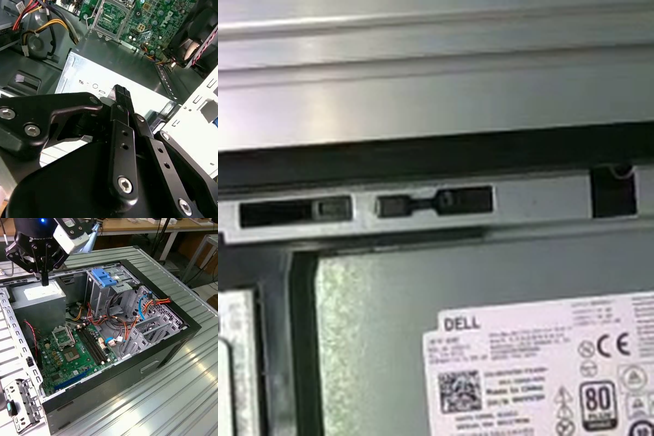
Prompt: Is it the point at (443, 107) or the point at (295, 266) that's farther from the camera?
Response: The point at (443, 107)

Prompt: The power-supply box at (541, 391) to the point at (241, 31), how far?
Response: Approx. 251 mm

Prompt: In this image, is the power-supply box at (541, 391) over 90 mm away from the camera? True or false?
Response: True

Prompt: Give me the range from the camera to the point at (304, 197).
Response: Approx. 214 mm

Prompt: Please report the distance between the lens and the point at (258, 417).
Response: Approx. 206 mm

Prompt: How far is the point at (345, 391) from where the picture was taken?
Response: Approx. 217 mm

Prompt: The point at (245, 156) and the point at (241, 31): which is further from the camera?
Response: The point at (241, 31)

